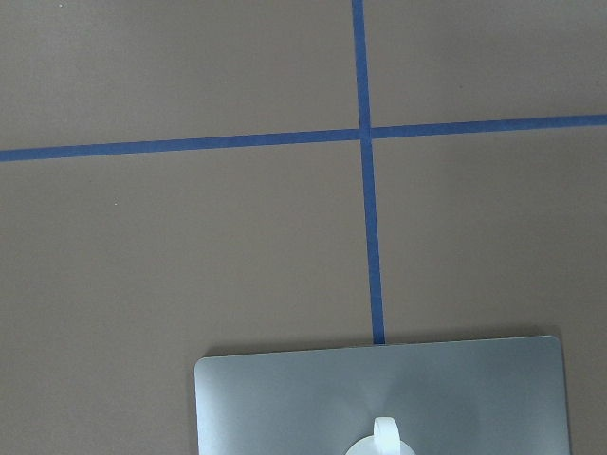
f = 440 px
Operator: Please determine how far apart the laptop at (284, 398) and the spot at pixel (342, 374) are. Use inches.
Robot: 2.1 inches.
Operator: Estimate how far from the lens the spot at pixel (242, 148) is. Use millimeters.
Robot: 389 millimeters.
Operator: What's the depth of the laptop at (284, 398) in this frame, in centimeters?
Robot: 37.3 centimeters.
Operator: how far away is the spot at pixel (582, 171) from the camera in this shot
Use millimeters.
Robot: 384 millimeters.
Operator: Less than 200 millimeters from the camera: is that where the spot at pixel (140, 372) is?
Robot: No.
